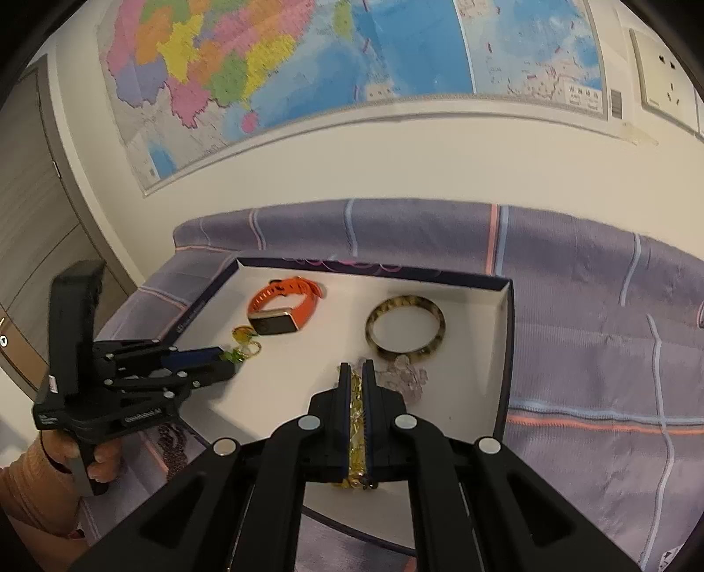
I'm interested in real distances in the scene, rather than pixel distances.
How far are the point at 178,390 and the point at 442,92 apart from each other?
32.6 centimetres

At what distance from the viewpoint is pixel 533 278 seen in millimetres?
207

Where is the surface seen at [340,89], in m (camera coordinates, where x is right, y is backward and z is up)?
(-0.014, -0.214, 0.224)

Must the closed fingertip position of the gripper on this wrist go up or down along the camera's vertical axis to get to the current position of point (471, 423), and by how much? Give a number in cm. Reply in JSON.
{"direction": "down", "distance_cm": 3.6}

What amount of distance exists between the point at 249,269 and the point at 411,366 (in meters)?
0.231

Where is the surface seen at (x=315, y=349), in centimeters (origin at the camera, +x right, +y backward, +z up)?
(-3.1, -21.5, -3.6)

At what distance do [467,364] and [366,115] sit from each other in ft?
0.823

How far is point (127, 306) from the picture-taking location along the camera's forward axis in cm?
36.5

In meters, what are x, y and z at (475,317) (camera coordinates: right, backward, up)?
(0.096, -0.197, -0.010)

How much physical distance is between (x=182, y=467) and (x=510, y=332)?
0.264 meters

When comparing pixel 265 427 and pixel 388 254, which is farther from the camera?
pixel 388 254

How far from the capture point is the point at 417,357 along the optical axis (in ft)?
0.592

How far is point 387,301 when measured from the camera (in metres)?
0.220

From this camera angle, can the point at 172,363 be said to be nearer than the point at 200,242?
Yes

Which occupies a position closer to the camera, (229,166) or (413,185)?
(413,185)

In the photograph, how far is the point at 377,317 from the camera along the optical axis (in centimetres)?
22.0

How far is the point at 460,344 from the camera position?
184mm

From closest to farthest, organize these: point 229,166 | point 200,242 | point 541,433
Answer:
point 541,433, point 229,166, point 200,242

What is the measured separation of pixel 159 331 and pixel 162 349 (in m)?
0.130

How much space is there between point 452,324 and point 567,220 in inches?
6.49

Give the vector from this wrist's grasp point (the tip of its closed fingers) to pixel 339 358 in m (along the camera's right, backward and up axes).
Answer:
(-0.012, -0.074, -0.005)

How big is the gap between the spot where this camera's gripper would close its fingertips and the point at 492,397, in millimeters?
93

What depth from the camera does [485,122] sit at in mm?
184

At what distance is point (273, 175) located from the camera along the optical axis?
13.22 inches

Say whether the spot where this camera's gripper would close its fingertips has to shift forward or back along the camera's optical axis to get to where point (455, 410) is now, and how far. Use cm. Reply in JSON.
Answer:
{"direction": "forward", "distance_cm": 2.3}

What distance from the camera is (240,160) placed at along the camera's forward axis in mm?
337

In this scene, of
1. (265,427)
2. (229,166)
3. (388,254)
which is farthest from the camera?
(229,166)
